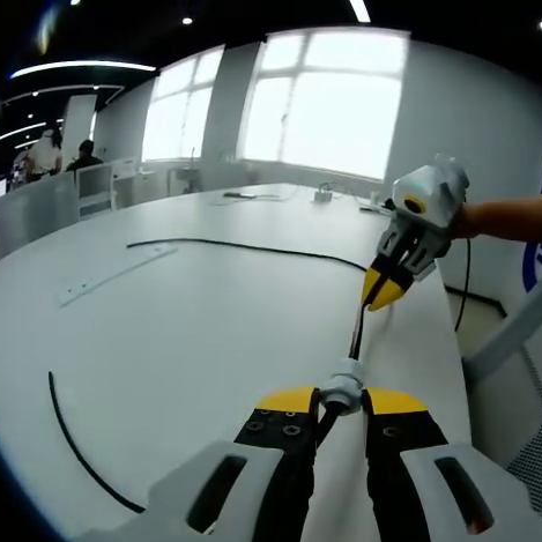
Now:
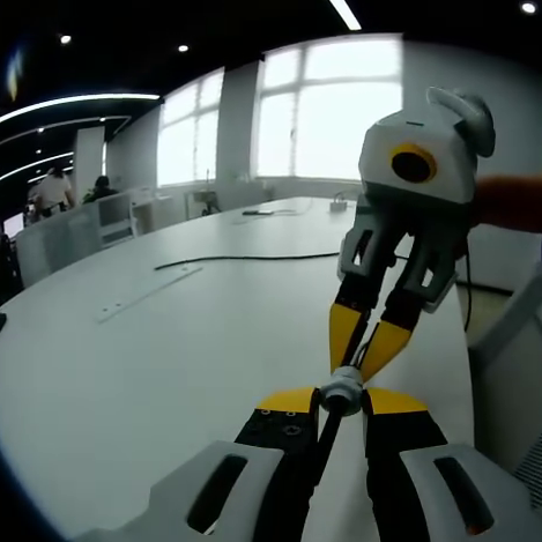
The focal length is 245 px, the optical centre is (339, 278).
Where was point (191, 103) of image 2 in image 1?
[186, 78]
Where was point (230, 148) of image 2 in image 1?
[219, 127]
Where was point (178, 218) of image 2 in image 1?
[158, 195]
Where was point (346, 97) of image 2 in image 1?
[343, 88]
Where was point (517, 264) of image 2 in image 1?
[496, 272]
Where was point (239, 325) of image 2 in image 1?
[213, 318]
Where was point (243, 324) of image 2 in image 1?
[217, 317]
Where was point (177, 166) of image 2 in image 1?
[163, 141]
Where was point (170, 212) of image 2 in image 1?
[151, 187]
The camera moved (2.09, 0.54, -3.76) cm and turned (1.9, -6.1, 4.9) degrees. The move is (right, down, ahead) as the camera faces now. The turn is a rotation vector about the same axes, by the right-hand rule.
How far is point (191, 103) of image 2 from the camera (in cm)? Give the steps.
Same point in image 1: (186, 78)
Lens distortion: too large to triangulate
Depth ≈ 259.1 cm
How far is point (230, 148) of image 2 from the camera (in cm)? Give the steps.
Same point in image 1: (219, 127)
Lens distortion: too large to triangulate
Depth ≈ 259.5 cm
